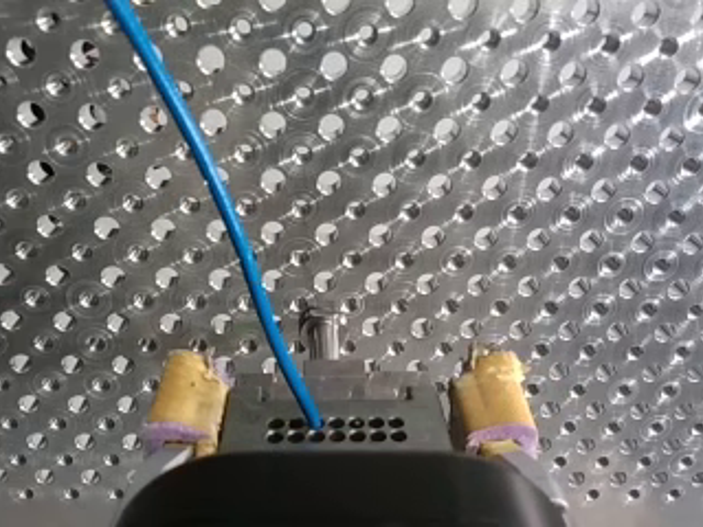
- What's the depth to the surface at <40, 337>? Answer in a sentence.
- The range from the camera to the surface at <40, 337> is 257 millimeters.
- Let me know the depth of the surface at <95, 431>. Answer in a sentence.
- In camera coordinates, the surface at <95, 431> has a depth of 278 millimeters.
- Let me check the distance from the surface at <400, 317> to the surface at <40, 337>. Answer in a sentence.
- The surface at <40, 337> lies at a distance from the surface at <400, 317> of about 142 millimeters.
